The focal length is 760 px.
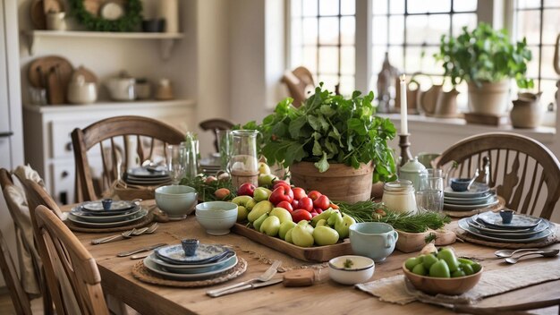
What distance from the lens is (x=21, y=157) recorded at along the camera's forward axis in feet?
13.0

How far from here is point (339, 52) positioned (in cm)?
470

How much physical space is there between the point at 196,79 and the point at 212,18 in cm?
41

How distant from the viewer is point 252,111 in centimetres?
493

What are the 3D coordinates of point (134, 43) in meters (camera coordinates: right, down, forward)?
(-0.97, -0.76, 5.02)

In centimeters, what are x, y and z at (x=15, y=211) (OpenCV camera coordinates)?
(-88, 18, 252)

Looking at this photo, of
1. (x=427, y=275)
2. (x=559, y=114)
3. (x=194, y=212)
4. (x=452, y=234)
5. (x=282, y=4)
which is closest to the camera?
(x=427, y=275)

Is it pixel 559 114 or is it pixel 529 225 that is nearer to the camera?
pixel 529 225

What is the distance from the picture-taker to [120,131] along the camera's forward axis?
3123mm

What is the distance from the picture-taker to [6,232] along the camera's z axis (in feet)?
13.0

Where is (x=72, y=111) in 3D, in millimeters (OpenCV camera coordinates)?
(-1203, -268, 4391)

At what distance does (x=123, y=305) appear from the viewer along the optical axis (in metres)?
2.32

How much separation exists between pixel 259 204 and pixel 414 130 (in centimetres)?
204

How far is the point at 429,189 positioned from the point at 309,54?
9.36ft

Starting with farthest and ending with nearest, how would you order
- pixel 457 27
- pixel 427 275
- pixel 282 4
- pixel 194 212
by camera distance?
pixel 282 4 → pixel 457 27 → pixel 194 212 → pixel 427 275

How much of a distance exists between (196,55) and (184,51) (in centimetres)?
14

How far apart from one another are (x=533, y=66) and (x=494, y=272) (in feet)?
7.42

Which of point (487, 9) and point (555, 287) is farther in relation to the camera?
point (487, 9)

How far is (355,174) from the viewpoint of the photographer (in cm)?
230

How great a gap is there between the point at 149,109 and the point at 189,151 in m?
2.24

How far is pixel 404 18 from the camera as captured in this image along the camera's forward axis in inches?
170

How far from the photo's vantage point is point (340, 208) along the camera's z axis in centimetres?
217

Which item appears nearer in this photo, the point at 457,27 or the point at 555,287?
the point at 555,287
